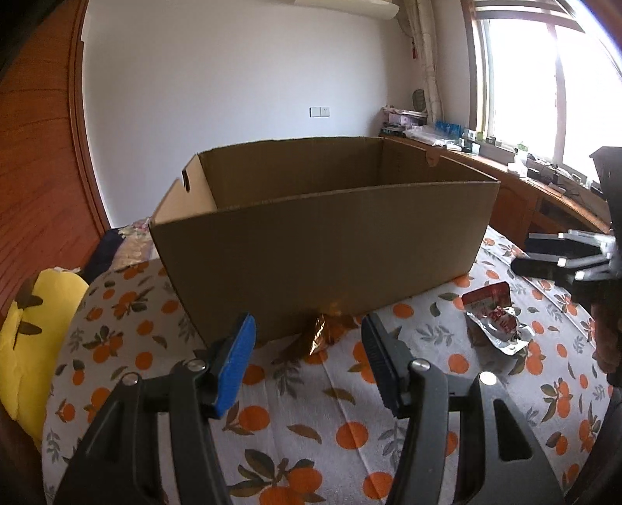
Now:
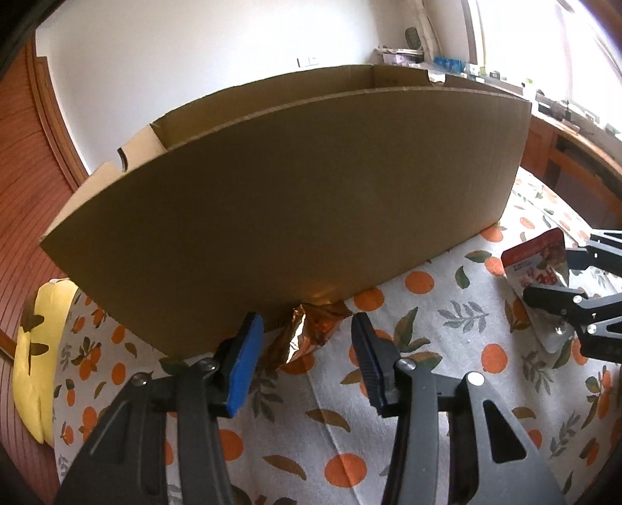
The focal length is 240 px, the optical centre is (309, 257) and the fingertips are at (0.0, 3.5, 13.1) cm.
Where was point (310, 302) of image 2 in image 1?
[328, 314]
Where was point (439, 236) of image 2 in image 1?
[420, 280]
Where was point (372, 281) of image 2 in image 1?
[370, 306]
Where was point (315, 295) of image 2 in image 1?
[331, 311]
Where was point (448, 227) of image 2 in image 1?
[427, 274]
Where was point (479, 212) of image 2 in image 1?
[452, 266]
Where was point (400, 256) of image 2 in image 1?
[391, 291]
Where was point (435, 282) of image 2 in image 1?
[414, 311]
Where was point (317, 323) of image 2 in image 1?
[331, 330]
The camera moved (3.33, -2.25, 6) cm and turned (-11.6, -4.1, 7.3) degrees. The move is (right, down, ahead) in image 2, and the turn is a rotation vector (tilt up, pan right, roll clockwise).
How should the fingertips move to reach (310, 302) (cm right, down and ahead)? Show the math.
Match in image 1: (328, 314)
Lens distortion: small
With the camera's turn undone = (328, 314) rotated by (11.6, 4.1, -7.3) degrees = (349, 261)
Parallax in y = 261 - 302 = -41 px
Pixels from centre = 261 - 257 = 4 px
Depth = (focal length * move down - pixels from centre * move ahead) / parallax = (240 * (-2.25) - 4 * 6) / (-41) = (-540 - 24) / (-41) = -564 / (-41) = 13.8 cm
Right of the camera = (x - centre x) * depth / focal length = (310 - 309) * 13.8 / 240 = 0.1 cm
Down from the camera = (y - centre y) * depth / focal length = (302 - 257) * 13.8 / 240 = 2.6 cm
Offset = (right, down, depth) - fingertips = (0.1, 2.6, 13.8) - (0.0, 3.5, 13.1) = (0.1, -0.9, 0.7) cm
Is that point where the fingertips would close? maybe
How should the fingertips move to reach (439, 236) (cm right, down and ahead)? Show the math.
Match in image 1: (420, 280)
Lens distortion: too large to triangulate
Depth by eye ~ 15.0 cm
Right of the camera ~ 9.1 cm
Down from the camera ~ -1.5 cm
Offset = (right, down, depth) - fingertips = (9.1, -1.5, 15.0) - (0.0, 3.5, 13.1) = (9.1, -5.0, 1.9) cm
Is that point where the fingertips would close? no
